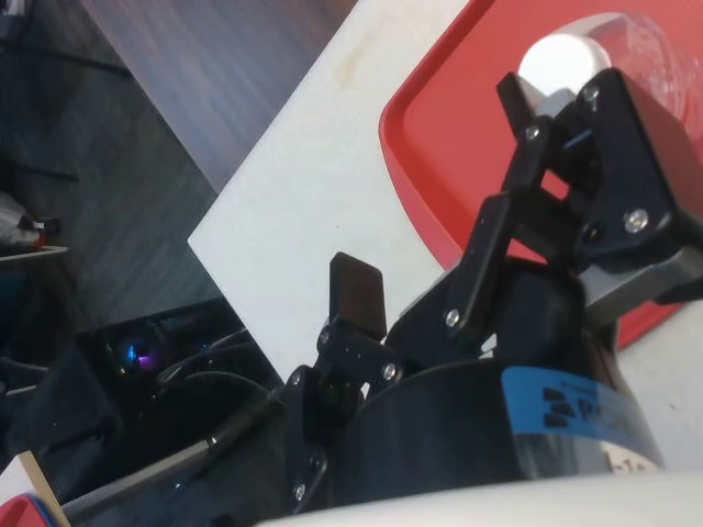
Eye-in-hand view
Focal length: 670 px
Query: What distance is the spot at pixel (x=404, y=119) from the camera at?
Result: 55.3 cm
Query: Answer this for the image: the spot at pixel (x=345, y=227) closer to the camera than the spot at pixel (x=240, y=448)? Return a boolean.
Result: True
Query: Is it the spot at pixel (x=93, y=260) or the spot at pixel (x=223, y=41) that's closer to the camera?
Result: The spot at pixel (x=223, y=41)
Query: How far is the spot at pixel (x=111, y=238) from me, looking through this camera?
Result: 209.6 cm
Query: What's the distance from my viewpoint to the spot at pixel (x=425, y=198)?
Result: 53.1 cm
